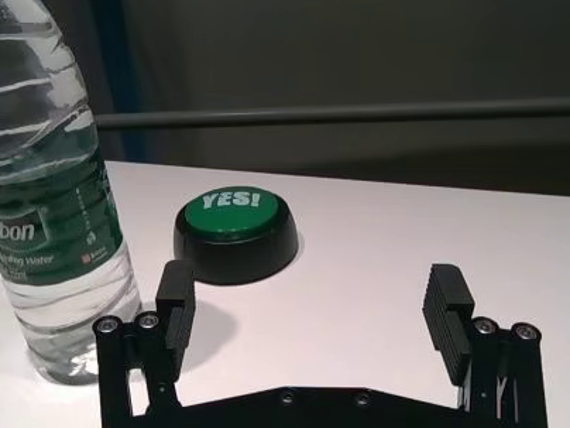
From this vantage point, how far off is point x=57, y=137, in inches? Roughly 9.0 in
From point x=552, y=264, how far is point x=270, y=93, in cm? Roughly 67.8 cm
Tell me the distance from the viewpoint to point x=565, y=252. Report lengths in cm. Roughly 36.1 cm
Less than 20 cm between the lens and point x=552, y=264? No
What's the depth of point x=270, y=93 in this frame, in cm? Roughly 95.6 cm
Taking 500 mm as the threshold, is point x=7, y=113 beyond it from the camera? No
